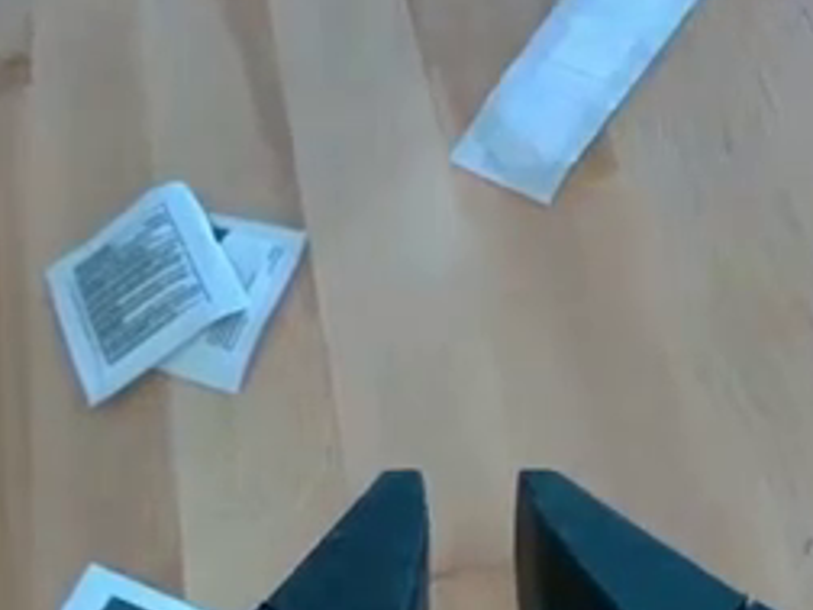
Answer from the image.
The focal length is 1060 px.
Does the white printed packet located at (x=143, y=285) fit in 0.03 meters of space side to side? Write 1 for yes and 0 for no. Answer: 0
